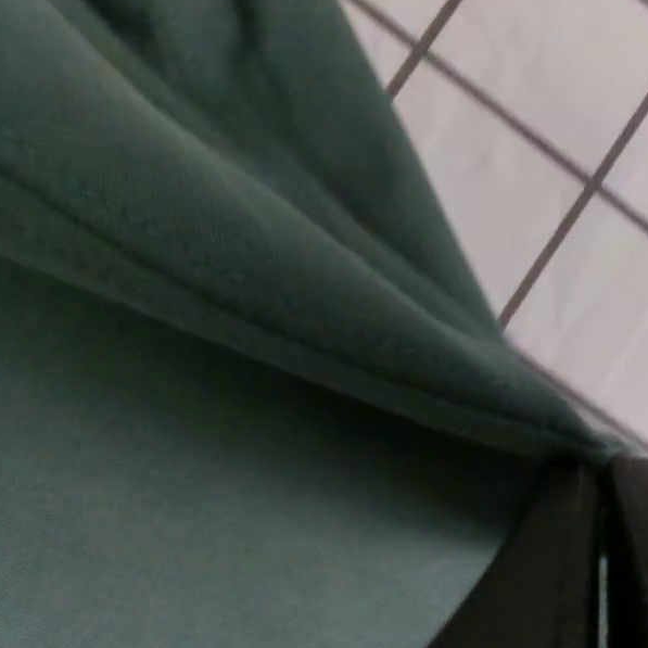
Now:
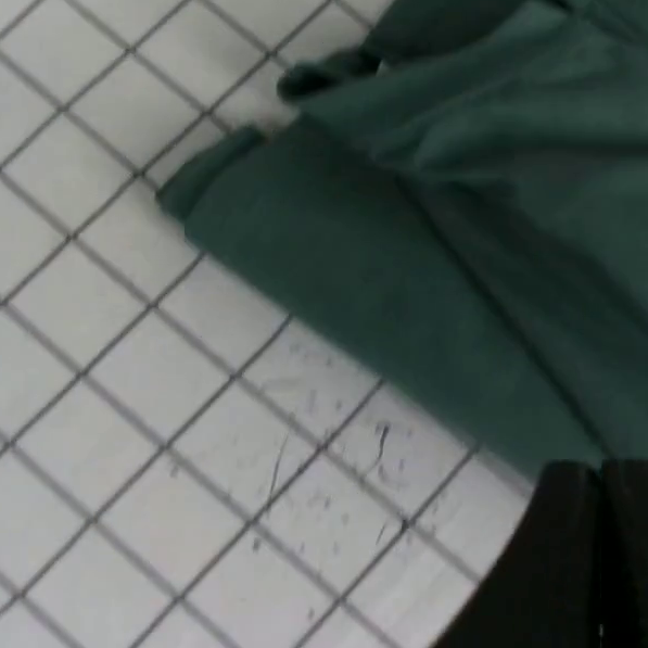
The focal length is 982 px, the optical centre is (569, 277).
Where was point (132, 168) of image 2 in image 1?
out of view
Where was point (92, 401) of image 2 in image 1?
out of view
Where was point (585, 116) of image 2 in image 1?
out of view
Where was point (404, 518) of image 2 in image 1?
out of view
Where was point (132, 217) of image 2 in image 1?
out of view
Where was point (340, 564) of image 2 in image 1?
out of view
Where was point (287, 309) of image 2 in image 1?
out of view
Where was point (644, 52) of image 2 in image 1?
out of view
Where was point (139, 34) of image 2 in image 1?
out of view
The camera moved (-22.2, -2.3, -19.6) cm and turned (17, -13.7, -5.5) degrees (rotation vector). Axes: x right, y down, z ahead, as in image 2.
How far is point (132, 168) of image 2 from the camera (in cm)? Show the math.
In image 1: out of view, so can't triangulate
Depth ≈ 37.3 cm
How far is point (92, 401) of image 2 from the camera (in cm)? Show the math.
In image 1: out of view, so can't triangulate
Depth ≈ 35.4 cm
